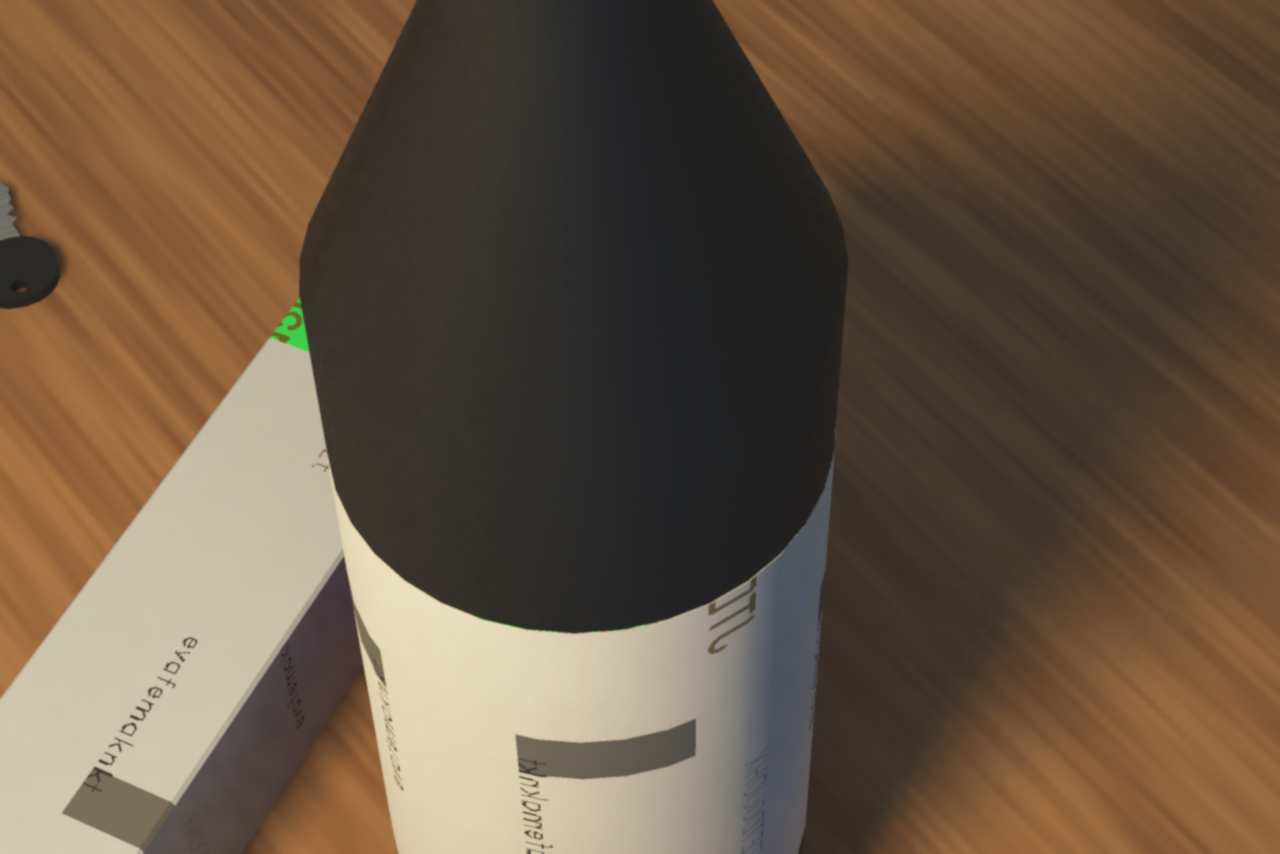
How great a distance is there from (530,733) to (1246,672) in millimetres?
206

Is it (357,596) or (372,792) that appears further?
(372,792)

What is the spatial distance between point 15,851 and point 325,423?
14.4cm

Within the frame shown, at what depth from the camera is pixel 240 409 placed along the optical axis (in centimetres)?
52.5

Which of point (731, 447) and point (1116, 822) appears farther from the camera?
point (1116, 822)

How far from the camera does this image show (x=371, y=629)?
1.284 ft

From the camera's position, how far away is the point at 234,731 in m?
0.482

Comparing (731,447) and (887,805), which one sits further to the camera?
(887,805)

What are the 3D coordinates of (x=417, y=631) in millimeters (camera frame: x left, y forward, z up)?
(32, 374, -30)

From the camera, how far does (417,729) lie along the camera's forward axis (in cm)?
40.0

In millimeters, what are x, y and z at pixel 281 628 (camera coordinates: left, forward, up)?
(69, 491, -39)

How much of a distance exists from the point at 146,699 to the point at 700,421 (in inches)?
7.40

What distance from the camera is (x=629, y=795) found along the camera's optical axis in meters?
0.396

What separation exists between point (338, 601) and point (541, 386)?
0.634 ft

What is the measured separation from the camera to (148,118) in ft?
2.083

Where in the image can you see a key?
(23,261)

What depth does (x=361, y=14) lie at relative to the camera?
0.657m

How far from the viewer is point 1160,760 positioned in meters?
0.518
